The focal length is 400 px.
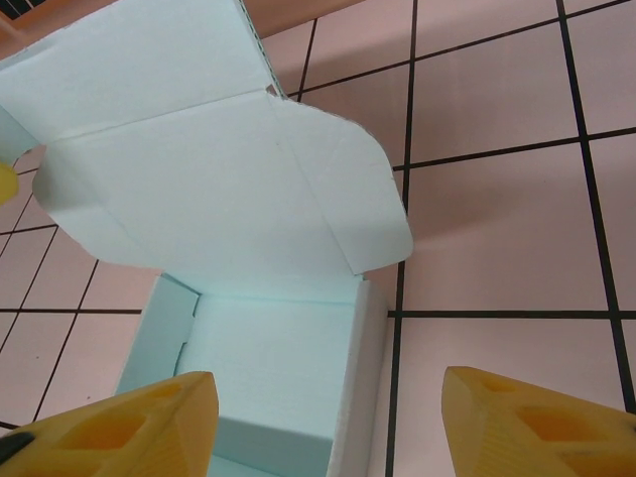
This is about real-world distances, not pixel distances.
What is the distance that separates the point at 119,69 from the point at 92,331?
26.9 cm

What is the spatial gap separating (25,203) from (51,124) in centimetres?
43.0

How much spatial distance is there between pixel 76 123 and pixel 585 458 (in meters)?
0.199

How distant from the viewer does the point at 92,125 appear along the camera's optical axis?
16.8 centimetres

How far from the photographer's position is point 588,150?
8.46 inches

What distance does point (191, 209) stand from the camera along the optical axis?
18.9 centimetres

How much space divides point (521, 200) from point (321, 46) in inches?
9.56

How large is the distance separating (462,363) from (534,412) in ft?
0.443

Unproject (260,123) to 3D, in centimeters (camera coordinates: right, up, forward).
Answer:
(-2.1, 4.1, 14.4)

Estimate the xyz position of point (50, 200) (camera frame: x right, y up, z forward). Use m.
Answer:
(-0.142, 0.020, 0.210)

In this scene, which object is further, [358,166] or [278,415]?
[278,415]

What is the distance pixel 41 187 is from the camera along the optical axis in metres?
0.205

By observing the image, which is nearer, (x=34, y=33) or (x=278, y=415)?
(x=278, y=415)

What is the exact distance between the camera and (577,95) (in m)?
0.232

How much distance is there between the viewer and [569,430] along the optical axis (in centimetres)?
6.8

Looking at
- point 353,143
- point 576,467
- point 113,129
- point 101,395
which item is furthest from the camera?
point 101,395

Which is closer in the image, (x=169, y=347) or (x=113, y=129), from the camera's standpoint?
(x=113, y=129)

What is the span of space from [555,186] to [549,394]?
0.175 metres

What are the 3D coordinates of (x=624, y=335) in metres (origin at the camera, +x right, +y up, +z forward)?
(0.134, -0.042, 0.172)

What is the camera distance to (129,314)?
0.326 meters

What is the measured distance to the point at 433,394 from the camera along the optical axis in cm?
19.6

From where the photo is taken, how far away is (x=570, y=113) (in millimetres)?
229

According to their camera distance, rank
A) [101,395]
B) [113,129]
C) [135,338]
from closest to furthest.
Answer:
[113,129], [135,338], [101,395]
